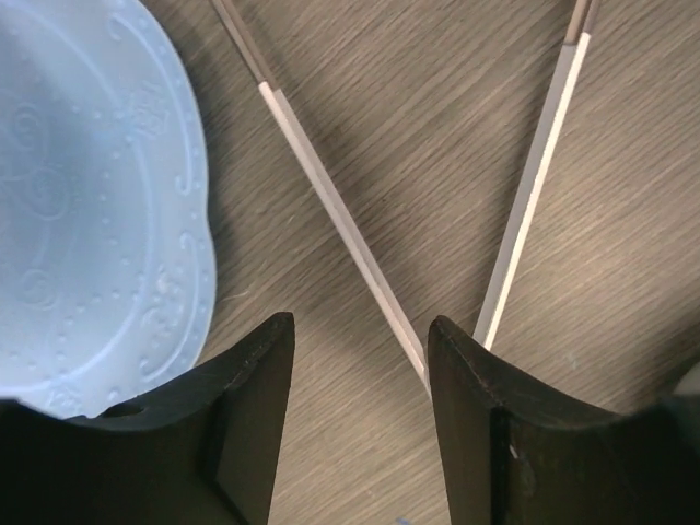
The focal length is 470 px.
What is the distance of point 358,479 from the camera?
22.7 centimetres

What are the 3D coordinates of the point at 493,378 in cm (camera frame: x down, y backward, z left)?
(2.3, -9.1, -2.8)

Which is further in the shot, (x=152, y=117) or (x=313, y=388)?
(x=313, y=388)

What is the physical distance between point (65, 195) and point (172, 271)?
0.06m

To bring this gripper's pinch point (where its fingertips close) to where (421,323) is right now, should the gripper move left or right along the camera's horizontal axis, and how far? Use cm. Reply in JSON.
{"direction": "right", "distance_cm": 2.9}

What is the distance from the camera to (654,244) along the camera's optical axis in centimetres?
18.5

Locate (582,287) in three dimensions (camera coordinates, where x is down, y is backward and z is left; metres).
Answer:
(0.010, -0.192, -0.097)

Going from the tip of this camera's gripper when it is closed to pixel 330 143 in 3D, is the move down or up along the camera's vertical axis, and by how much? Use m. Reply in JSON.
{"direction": "up", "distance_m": 0.068}

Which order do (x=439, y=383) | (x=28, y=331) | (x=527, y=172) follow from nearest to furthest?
(x=439, y=383) < (x=527, y=172) < (x=28, y=331)

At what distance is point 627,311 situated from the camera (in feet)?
0.63

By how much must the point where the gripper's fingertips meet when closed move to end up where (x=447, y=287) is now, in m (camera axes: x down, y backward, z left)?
(-0.009, -0.051, -0.039)

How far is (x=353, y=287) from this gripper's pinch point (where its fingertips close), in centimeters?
5.7

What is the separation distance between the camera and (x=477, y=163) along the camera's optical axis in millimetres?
187

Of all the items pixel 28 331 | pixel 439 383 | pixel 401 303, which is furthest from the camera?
pixel 28 331

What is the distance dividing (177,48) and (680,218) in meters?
0.21

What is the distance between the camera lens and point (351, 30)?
18.3 centimetres

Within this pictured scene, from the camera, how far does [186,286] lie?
20.1 centimetres

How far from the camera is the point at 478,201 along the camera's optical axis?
0.626 feet

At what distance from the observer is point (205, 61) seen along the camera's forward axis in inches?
7.60

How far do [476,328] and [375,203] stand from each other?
68 millimetres

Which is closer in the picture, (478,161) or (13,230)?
(478,161)

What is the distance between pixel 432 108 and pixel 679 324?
13.6 cm

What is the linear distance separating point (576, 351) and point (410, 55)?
0.14m

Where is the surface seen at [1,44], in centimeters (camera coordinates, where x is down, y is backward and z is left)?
(-9.0, -20.0, 14.3)

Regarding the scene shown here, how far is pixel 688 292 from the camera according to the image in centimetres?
18.7

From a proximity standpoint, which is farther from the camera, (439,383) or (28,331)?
(28,331)

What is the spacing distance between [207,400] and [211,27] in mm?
162
